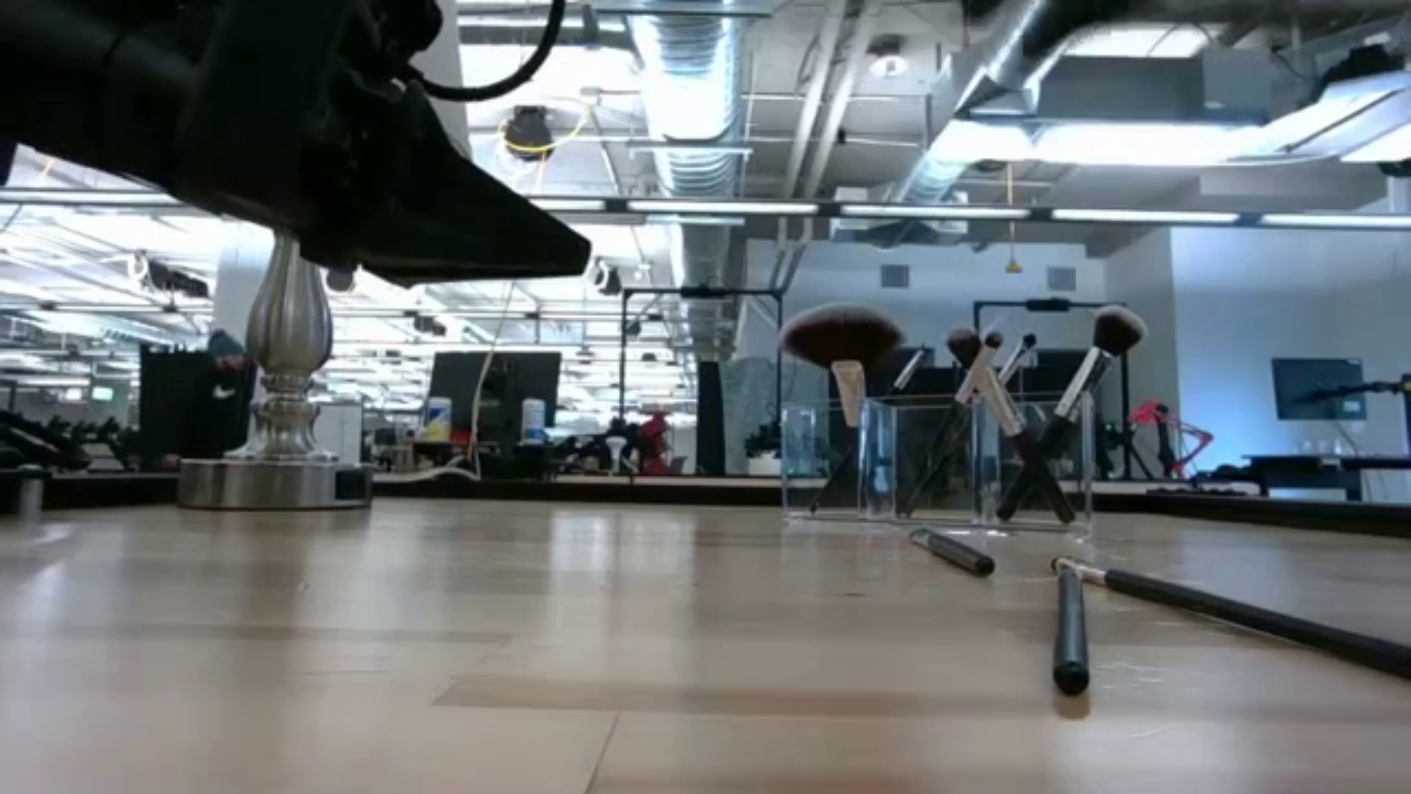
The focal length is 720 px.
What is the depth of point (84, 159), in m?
0.240
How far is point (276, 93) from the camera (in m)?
0.173
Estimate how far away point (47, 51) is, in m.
0.219
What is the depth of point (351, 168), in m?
0.222
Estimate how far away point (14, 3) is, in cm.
21.9
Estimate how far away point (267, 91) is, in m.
0.173
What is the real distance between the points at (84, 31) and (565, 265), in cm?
16.0
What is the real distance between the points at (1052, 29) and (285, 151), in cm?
29.3
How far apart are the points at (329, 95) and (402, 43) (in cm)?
5.4
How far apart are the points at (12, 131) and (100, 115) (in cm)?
3.6
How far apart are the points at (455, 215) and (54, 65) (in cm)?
12.3
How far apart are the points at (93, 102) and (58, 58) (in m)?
0.015
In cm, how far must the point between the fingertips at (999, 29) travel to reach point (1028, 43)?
1.7
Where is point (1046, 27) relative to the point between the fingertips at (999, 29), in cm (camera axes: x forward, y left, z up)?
0.0, -2.0, 0.1
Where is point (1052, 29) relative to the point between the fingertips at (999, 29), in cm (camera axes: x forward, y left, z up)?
-0.3, -2.1, -0.1
